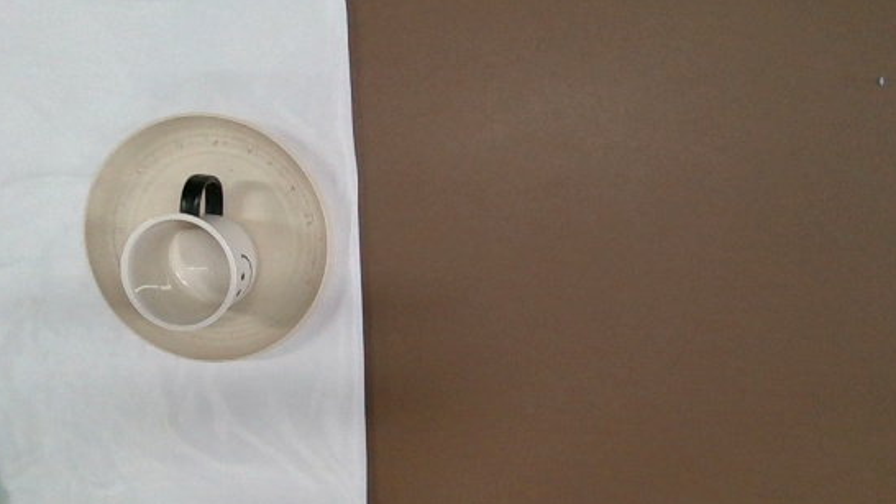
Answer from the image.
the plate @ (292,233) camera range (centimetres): 59
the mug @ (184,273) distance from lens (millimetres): 599
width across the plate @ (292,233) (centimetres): 22
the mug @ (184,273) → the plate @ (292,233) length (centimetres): 11
